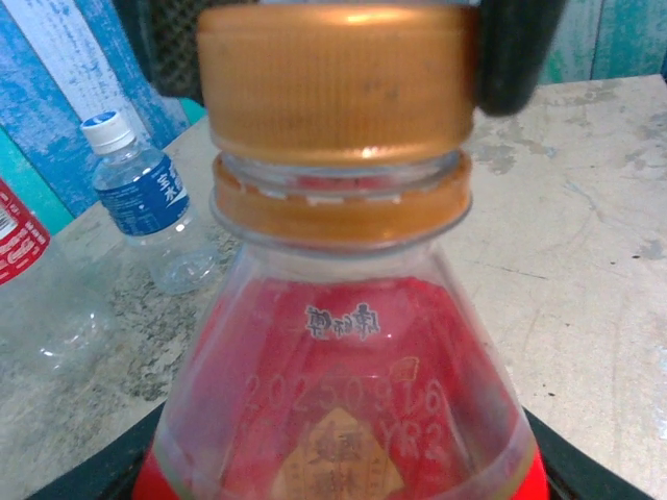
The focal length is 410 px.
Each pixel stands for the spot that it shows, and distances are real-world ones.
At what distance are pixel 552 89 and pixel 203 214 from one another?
47.0 cm

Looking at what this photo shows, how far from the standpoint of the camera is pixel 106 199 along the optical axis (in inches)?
12.17

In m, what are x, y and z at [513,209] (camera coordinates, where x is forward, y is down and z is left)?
(0.359, -0.036, -0.157)

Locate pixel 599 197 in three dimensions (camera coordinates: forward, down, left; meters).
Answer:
(0.345, -0.046, -0.227)

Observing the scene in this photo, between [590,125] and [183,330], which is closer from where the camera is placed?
[183,330]

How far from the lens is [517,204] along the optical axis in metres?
0.364

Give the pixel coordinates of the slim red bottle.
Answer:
(339, 407)

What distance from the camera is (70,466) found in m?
0.264

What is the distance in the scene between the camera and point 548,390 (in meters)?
0.231

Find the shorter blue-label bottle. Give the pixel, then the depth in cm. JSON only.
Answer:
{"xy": [147, 203], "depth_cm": 31.5}

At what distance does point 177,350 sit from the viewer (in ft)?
1.059

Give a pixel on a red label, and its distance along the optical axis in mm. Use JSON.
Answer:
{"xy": [16, 245], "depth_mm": 254}

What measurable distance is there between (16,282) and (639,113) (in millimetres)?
583

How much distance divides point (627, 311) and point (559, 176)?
0.166 m

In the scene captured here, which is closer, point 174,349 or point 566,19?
point 174,349

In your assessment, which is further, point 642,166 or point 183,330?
point 642,166

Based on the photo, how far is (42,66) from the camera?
1.733 feet

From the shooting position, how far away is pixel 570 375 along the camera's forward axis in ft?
0.769

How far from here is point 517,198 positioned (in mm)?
371

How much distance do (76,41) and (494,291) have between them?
638mm

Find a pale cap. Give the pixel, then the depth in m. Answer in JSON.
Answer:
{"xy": [107, 129], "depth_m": 0.291}
